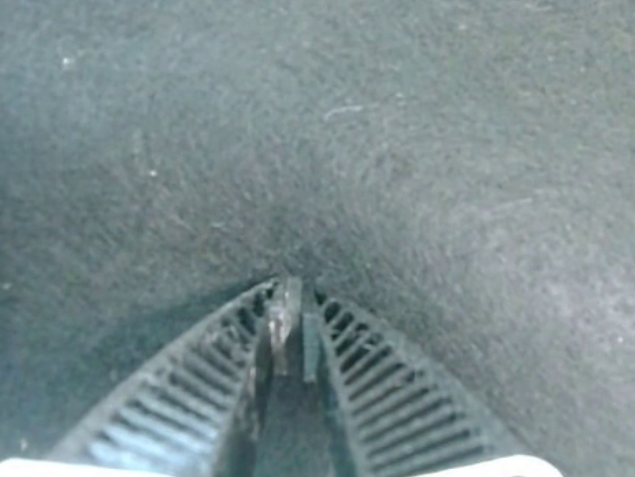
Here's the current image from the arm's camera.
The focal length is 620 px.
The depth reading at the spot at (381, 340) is 11.3 cm.
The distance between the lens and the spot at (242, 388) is 10.3 cm.
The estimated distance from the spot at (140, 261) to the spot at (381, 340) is 5.5 cm.
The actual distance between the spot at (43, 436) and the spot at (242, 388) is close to 5.7 cm.
